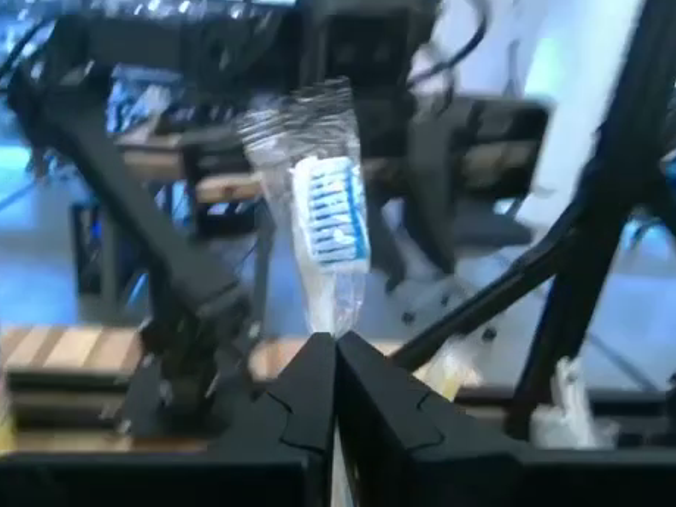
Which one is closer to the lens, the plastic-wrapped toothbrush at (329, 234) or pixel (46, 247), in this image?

The plastic-wrapped toothbrush at (329, 234)

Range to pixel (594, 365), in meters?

About 2.492 m

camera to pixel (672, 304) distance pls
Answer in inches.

About 132.6 in

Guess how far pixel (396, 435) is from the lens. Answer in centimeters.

About 6.4 cm

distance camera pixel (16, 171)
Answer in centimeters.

About 402.4 cm

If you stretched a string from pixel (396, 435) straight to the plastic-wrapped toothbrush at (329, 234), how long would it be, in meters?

About 0.068 m

